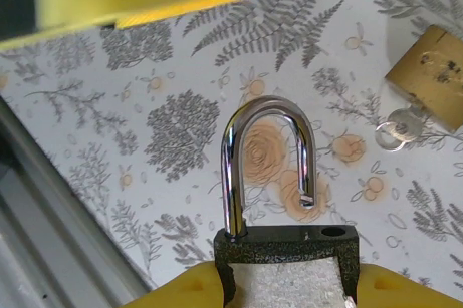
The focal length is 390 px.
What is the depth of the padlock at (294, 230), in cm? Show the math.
Real size: about 3.1 cm
Opposite edges: (219, 230), (356, 230)
Size in pixels = 356 - 219 = 137 px
Depth = focal length * real size / size in pixels = 390 * 3.1 / 137 = 8.8 cm
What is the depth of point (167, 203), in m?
0.263
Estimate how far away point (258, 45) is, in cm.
26.3
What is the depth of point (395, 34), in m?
0.234
